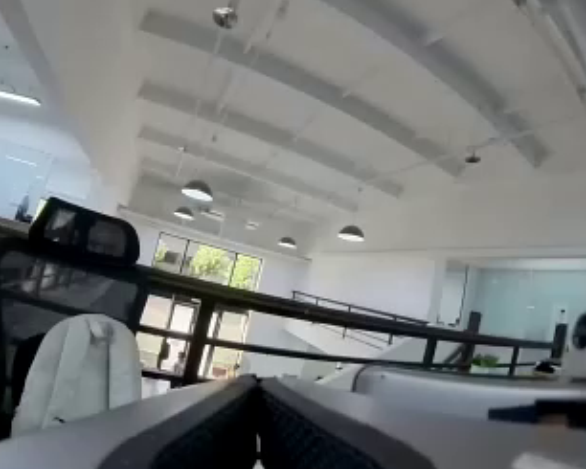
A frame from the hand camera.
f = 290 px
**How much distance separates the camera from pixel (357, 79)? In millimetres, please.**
Roughly 3449 mm from the viewpoint.

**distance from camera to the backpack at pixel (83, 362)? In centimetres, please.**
53.4 cm, roughly.

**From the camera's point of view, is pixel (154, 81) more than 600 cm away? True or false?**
false

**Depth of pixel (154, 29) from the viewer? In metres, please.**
I'd say 2.799 m.

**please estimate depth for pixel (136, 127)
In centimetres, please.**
Maybe 475.6 cm.

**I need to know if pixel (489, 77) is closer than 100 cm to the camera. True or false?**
false

